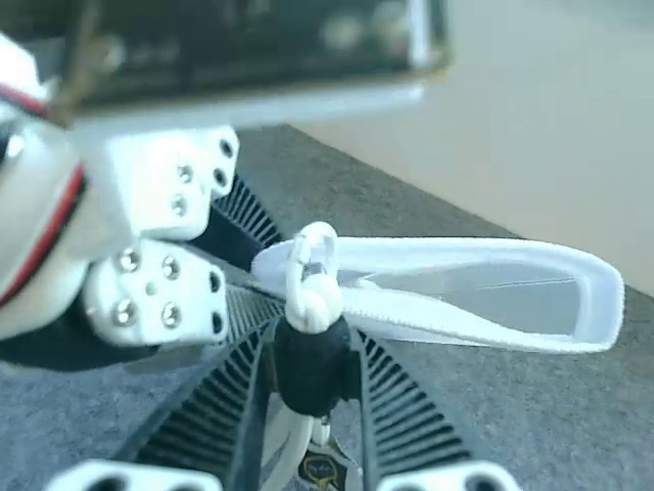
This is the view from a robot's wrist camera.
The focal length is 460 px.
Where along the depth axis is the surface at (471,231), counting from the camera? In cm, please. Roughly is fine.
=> 48cm, roughly.
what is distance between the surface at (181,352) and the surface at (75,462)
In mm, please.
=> Straight line: 164mm.
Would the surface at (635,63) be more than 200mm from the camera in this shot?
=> Yep.
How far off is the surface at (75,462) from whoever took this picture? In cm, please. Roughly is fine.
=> 24cm or so.
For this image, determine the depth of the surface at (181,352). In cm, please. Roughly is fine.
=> 13cm or so.
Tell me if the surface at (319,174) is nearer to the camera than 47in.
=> Yep.
